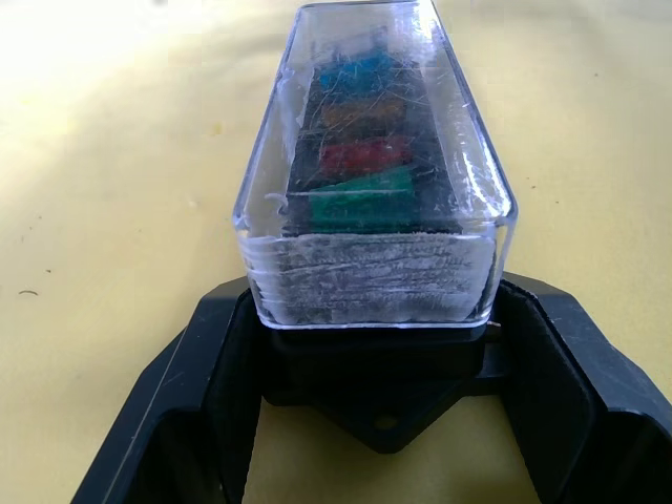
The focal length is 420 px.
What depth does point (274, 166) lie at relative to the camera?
0.221 ft

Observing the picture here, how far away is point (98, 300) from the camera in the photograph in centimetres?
11.3

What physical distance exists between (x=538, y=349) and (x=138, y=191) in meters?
0.135

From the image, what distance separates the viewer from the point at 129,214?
137mm

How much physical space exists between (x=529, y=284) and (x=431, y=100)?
0.040 m

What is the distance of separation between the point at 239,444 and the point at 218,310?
0.073 feet

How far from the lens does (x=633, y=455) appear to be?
5.5 cm

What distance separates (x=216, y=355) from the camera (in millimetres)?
62

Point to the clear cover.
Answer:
[374,173]

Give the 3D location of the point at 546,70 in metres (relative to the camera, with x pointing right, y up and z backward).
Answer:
(0.088, 0.076, -0.174)

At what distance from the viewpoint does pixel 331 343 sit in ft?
0.224

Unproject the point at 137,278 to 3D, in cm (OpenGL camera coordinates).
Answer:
(-5.7, -0.8, -11.7)

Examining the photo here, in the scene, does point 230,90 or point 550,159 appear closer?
point 550,159

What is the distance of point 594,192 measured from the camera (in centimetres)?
12.2

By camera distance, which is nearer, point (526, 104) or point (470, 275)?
point (470, 275)

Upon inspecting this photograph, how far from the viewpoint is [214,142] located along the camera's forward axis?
0.163m

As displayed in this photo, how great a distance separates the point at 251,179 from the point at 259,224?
0.010 m

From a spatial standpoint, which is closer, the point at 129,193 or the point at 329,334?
the point at 329,334
